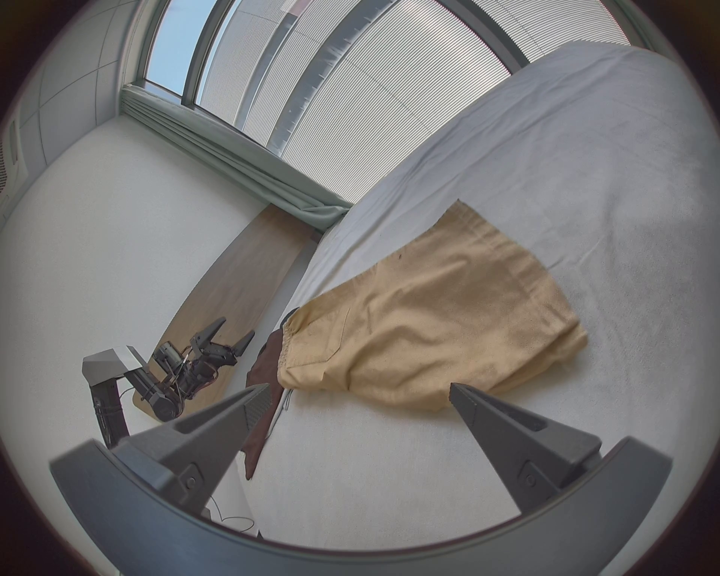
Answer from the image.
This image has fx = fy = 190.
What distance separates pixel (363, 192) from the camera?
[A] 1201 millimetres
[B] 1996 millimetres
[A]
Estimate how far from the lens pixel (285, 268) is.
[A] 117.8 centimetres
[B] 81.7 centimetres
[A]
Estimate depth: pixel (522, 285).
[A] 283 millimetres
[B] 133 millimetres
[B]
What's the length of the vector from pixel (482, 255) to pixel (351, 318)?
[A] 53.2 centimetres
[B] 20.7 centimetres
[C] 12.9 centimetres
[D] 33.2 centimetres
[B]
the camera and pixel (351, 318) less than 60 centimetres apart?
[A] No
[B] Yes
[B]
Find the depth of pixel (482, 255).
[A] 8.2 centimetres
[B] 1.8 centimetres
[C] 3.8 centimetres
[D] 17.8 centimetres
[D]
